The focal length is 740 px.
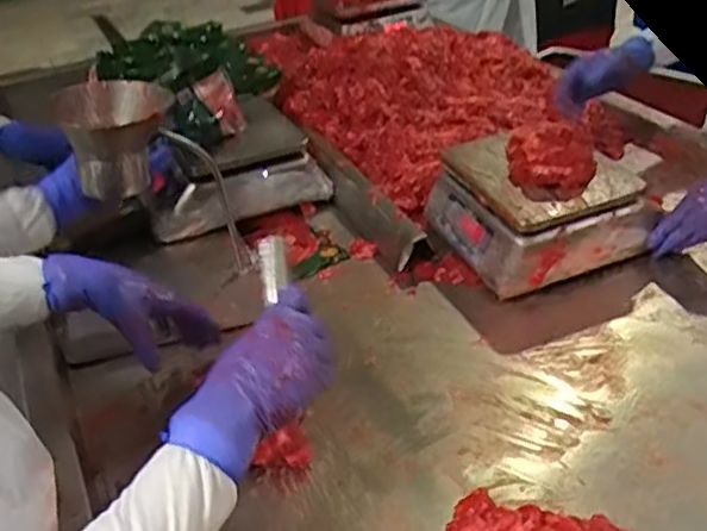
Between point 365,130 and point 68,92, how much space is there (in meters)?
0.469

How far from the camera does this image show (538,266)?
908mm

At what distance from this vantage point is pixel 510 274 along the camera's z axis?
905 millimetres

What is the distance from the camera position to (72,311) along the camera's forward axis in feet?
2.584

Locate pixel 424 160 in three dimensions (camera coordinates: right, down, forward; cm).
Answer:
(10.9, -16.3, 115.0)

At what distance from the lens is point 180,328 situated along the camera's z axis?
0.875 metres

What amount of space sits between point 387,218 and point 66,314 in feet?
1.437

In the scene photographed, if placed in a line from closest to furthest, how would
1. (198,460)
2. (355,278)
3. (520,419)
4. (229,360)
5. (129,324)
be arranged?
(198,460) < (229,360) < (520,419) < (129,324) < (355,278)

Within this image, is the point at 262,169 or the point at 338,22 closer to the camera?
the point at 262,169

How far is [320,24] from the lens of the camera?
64.12 inches

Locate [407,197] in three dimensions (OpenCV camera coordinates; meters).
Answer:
(0.080, -0.101, 1.103)

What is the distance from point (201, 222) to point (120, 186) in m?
0.196

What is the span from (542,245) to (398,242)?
7.72 inches

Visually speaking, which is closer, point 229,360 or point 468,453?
point 229,360

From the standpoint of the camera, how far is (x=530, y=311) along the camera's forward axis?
2.995ft

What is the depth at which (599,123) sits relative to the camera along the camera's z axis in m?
1.262

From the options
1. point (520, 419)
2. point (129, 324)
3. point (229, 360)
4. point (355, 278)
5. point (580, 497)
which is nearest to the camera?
point (229, 360)

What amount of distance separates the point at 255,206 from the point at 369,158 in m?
0.208

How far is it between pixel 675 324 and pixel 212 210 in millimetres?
631

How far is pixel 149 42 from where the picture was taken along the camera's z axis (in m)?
1.378

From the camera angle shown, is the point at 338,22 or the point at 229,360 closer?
the point at 229,360

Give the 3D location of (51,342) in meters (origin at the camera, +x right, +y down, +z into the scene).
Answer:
(-0.336, 0.085, 0.829)

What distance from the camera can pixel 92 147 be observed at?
836 millimetres
